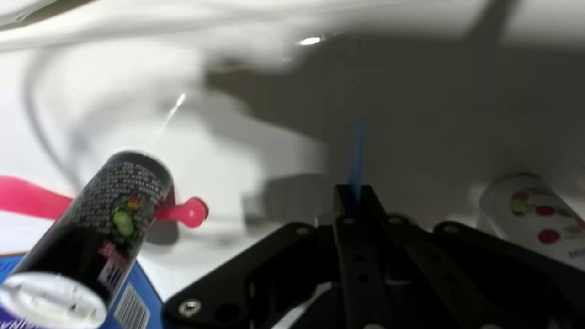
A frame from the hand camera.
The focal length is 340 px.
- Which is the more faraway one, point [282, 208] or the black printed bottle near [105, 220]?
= point [282, 208]
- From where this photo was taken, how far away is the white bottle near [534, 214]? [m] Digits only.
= 0.184
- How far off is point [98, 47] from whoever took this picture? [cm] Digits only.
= 18.4
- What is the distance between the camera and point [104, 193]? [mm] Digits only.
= 180
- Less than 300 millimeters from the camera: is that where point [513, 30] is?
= Yes.
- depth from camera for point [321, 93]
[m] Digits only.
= 0.192
